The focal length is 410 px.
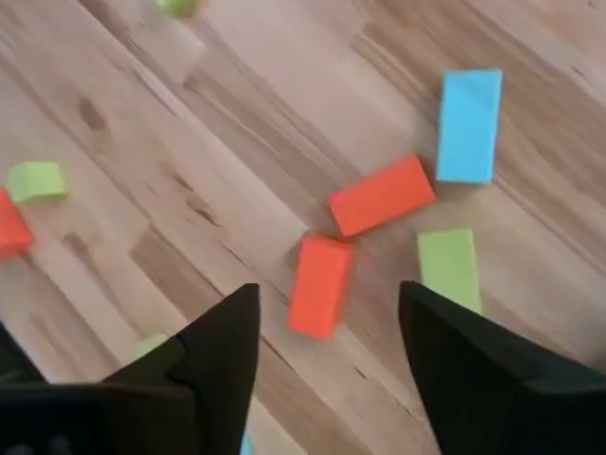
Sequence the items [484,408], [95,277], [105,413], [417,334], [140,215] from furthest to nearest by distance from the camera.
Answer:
[95,277] → [140,215] → [417,334] → [484,408] → [105,413]

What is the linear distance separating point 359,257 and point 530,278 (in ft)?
0.336

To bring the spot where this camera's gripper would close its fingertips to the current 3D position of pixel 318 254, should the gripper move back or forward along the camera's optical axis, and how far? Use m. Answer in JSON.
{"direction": "forward", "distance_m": 0.143}

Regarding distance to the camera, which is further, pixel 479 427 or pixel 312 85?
pixel 312 85

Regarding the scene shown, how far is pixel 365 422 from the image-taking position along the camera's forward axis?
0.949ft

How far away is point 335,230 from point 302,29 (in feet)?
0.446

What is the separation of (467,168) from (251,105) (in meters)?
0.152

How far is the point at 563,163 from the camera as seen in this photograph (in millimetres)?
227

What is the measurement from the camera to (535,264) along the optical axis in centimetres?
23.8

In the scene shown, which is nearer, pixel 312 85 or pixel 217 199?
pixel 312 85

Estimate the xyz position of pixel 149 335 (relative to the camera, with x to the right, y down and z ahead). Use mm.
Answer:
(-132, 93, 349)

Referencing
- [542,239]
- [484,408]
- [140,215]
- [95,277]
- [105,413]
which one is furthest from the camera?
[95,277]

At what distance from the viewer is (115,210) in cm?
34.5

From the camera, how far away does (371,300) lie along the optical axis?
0.276 m

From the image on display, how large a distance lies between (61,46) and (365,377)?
36.6 centimetres

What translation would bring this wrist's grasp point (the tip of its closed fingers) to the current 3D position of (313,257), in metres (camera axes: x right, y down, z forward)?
(-0.002, 0.000, 0.144)

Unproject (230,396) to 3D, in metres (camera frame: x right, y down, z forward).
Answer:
(-0.014, 0.031, 0.076)

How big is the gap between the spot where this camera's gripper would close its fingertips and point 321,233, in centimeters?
17.4

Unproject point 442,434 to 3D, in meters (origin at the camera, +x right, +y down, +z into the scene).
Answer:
(0.028, 0.041, 0.081)

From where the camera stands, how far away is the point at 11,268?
404 millimetres

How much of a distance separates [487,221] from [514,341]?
189mm

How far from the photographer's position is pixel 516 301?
0.244 meters

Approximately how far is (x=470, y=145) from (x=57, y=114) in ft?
1.114

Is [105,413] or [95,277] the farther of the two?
[95,277]

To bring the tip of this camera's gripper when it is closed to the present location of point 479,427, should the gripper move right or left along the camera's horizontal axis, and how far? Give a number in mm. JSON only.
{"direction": "right", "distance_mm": 21}

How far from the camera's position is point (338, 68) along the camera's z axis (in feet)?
0.877

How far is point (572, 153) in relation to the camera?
0.225 metres
